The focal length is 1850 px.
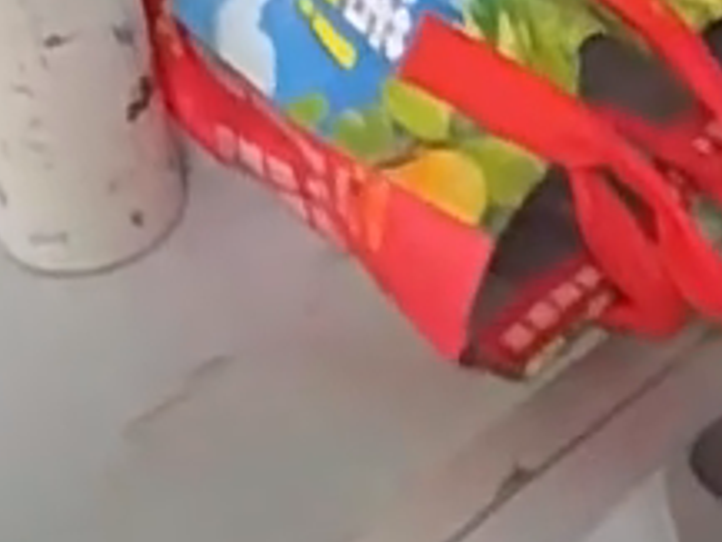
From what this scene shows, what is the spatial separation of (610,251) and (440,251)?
6.7 centimetres

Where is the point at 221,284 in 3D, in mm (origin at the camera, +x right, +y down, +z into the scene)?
(-55, 5, 725)

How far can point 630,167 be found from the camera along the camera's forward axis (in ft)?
1.946

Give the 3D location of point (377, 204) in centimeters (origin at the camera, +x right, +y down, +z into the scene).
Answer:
(0.6, -2.3, 63.4)

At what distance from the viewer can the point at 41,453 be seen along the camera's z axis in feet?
2.230

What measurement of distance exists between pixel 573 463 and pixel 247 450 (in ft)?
0.394

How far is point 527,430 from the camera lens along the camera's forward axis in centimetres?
64.2

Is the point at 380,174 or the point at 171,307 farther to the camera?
the point at 171,307

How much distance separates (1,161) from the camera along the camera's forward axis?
0.696 metres

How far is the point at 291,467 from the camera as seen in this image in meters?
0.658

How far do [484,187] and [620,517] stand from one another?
0.380 feet

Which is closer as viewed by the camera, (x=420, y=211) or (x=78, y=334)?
(x=420, y=211)

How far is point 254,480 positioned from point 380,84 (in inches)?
5.78

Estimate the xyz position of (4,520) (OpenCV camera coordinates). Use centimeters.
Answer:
(-12.5, 8.7, 65.5)

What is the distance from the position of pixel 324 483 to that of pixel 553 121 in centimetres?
15.0

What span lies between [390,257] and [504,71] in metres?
0.079

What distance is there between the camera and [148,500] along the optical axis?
2.154ft

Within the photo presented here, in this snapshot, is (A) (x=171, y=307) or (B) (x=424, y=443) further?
(A) (x=171, y=307)

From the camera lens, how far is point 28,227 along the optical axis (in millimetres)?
722

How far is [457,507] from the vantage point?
62.2cm

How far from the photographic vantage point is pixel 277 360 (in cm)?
69.5
